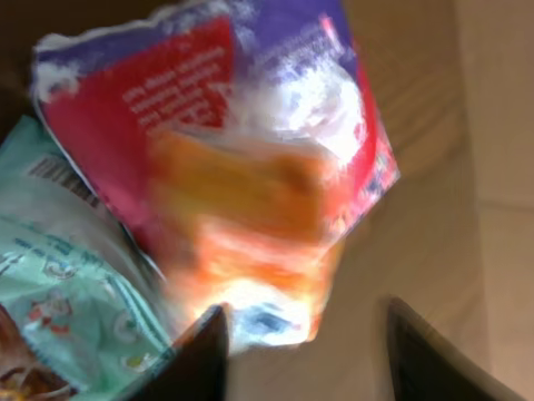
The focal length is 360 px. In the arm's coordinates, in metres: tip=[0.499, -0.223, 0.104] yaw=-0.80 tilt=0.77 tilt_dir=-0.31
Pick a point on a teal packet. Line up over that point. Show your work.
Teal packet: at (49, 277)
Spot straight below the gripper: (233, 297)
Offset right in the picture: about -0.048 m
Offset up in the picture: about 0.010 m
Picture right, in the arm's axes = (cos(yaw), sin(yaw)) = (cos(-0.80), sin(-0.80)) = (0.697, -0.717)
Picture up, in the arm's axes = (-sin(yaw), cos(yaw)) = (0.717, 0.697)
Move = offset right * picture right + offset up * picture up = -0.048 * (0.697, -0.717) + 0.010 * (0.717, 0.697) = (-0.026, 0.041) m
Target = tip + move = (0.499, -0.223) + (-0.026, 0.041) = (0.473, -0.182) m
Length of the move = sqrt((-0.026)^2 + 0.041^2) = 0.049 m
Lined up before the move (within 0.02 m)? 0.049 >= 0.02, so no
